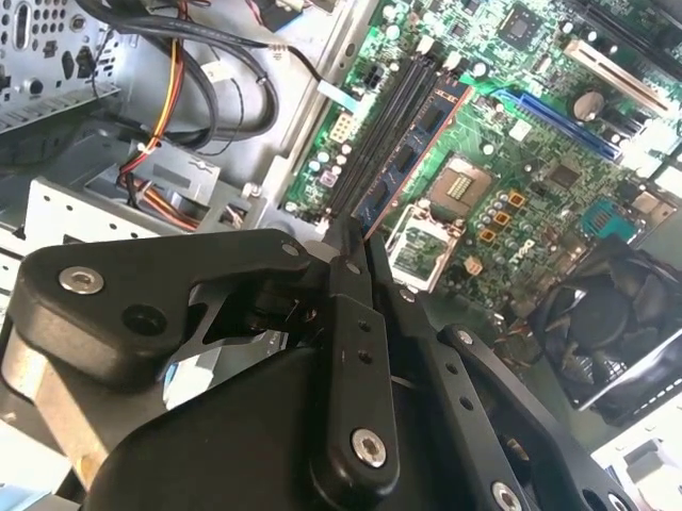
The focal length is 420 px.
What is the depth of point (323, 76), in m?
0.309
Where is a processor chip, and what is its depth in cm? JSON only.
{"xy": [522, 23], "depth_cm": 27.6}
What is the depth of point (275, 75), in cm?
31.0
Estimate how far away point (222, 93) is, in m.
0.316
